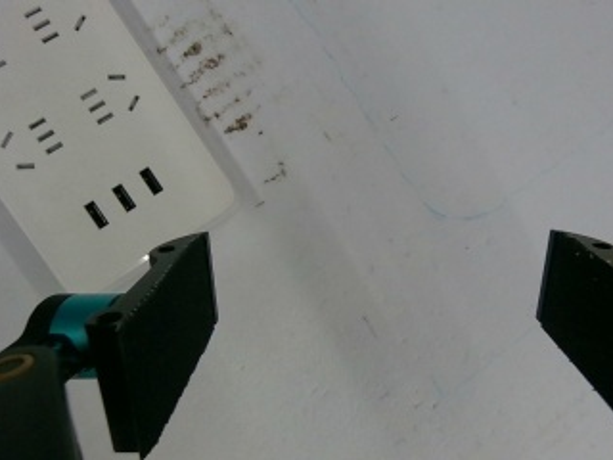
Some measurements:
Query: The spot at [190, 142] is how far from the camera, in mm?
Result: 193
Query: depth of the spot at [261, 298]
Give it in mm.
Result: 222
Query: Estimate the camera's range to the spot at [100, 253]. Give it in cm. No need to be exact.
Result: 19
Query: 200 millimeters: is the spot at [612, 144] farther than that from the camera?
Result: Yes.
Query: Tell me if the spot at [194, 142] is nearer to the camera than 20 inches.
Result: Yes.
